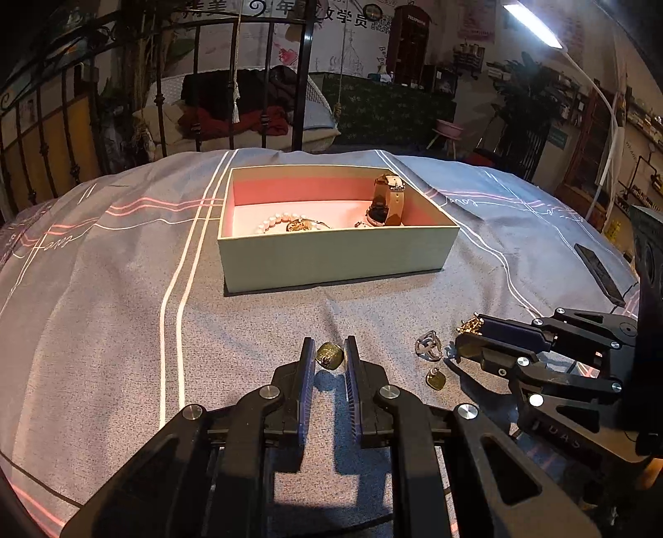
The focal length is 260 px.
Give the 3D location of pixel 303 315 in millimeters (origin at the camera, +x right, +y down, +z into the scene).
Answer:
(-19, 25, 171)

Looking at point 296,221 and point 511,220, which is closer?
point 296,221

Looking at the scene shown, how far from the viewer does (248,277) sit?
176 millimetres

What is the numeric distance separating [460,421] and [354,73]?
3035 millimetres

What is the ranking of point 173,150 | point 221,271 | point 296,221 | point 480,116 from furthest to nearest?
1. point 480,116
2. point 173,150
3. point 296,221
4. point 221,271

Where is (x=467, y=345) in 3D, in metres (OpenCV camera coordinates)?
(0.083, 0.040, 0.135)

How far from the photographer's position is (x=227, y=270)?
167mm

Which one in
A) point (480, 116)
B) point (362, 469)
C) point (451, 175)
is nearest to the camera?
point (362, 469)

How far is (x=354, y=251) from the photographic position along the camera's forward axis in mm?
186

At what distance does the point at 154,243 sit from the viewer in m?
0.20

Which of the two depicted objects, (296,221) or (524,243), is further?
(524,243)

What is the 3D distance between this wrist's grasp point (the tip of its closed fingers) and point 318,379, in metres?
0.02

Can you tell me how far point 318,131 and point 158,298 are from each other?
54.38 inches

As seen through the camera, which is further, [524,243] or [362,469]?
[524,243]

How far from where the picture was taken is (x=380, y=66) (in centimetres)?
210.1

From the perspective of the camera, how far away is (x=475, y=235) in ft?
0.89

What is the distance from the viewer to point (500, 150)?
2.06 meters

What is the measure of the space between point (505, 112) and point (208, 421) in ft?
9.81

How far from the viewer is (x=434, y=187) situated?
37.6 centimetres

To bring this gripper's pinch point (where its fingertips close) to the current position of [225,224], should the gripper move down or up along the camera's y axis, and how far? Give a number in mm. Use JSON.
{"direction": "up", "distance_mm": 76}

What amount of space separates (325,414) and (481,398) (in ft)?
0.33

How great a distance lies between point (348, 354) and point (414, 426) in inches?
1.88

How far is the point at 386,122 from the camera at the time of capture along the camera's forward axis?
2.24 meters

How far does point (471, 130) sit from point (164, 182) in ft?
10.90

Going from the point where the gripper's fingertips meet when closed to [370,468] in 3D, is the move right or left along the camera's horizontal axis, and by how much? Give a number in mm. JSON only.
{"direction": "right", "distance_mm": 19}

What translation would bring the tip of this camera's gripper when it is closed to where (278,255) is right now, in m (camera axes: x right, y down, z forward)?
(-0.035, -0.051, 0.040)

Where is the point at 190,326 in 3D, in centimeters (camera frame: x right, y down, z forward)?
(-9.0, 3.1, 14.4)
